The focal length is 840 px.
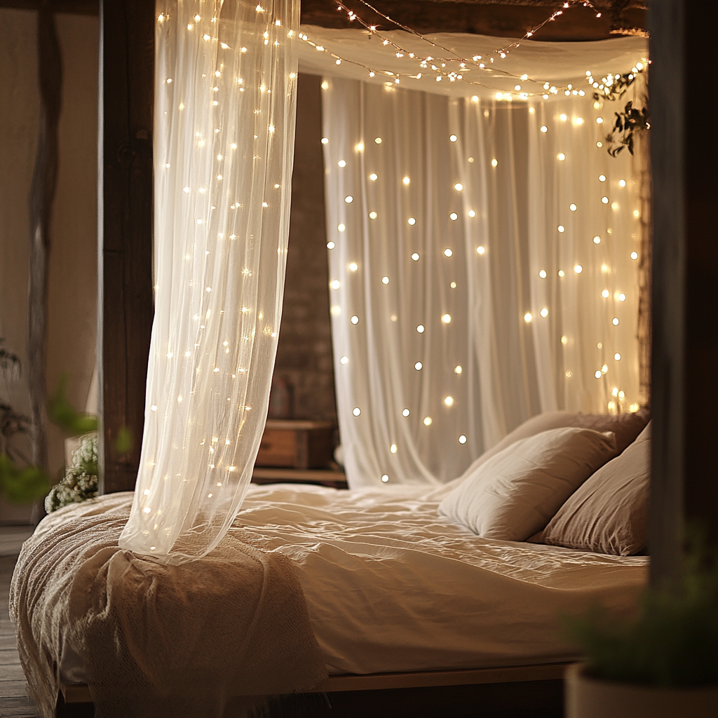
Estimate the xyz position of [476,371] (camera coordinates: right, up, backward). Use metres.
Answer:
(0.59, -0.06, -4.20)

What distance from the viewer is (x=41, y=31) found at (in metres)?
5.63

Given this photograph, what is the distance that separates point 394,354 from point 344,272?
18.9 inches

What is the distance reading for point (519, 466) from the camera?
9.51ft

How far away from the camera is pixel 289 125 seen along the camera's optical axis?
237 cm

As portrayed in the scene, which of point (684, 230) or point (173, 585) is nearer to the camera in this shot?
point (684, 230)

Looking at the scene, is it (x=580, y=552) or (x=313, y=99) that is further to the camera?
(x=313, y=99)

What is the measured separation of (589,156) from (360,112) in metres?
1.13

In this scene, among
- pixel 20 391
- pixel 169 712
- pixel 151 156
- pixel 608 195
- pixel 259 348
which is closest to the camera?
pixel 169 712

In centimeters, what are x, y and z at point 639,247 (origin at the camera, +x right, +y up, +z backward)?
(135, 53, -402)

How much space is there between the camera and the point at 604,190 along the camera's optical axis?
3986 mm

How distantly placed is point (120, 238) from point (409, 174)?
155 centimetres

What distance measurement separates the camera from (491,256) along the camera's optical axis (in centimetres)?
416

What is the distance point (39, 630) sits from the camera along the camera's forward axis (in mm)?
2119

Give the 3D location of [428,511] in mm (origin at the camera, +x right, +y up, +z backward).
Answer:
(275, -600, -3287)

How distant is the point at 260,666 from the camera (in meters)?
1.98

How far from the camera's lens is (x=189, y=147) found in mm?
2484

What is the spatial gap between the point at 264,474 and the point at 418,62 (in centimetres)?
309

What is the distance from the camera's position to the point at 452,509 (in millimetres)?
3080

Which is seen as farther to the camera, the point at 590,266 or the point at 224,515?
the point at 590,266

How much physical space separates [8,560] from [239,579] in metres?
3.22

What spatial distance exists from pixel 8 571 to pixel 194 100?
3.02 meters

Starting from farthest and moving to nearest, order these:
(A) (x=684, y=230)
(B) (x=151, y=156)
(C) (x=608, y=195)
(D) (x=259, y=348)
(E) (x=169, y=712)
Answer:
(C) (x=608, y=195) → (B) (x=151, y=156) → (D) (x=259, y=348) → (E) (x=169, y=712) → (A) (x=684, y=230)
